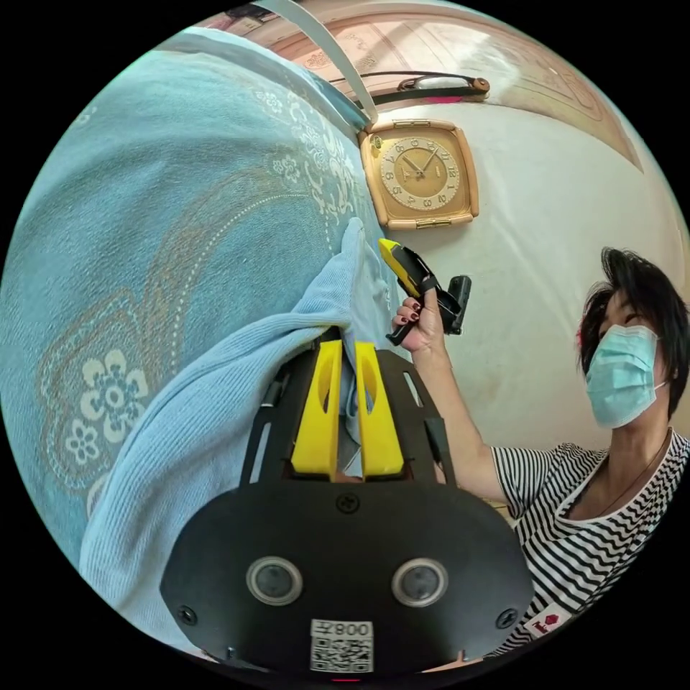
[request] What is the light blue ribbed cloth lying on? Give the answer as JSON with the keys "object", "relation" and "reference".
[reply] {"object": "light blue ribbed cloth", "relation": "on", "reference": "blue floral-patterned fabric"}
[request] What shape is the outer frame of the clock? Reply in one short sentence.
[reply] The frame is roughly square with rounded corners.
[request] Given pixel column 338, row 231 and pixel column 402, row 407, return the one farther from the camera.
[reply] Pixel column 338, row 231
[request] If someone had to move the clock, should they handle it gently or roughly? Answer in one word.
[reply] Gently
